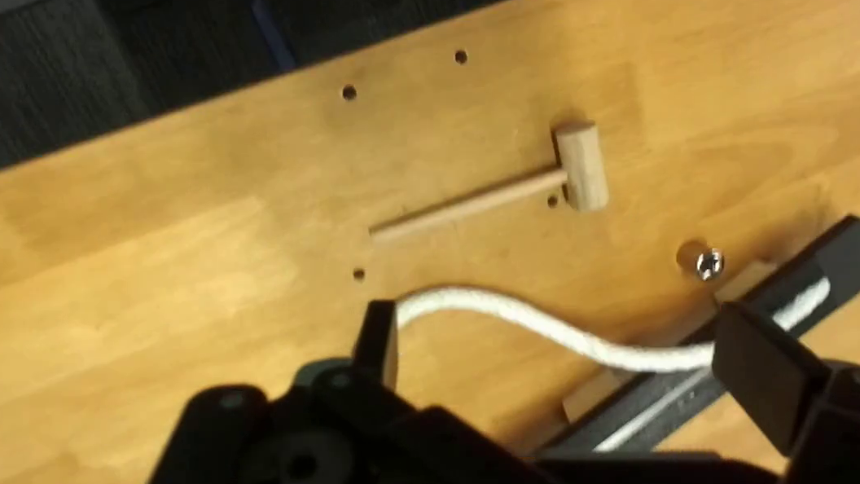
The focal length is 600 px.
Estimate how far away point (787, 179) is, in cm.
50.6
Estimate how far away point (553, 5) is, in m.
0.409
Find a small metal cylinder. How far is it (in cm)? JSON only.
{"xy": [701, 260], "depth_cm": 48.7}
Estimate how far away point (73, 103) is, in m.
1.125
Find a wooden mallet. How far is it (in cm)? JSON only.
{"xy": [581, 172], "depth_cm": 43.3}
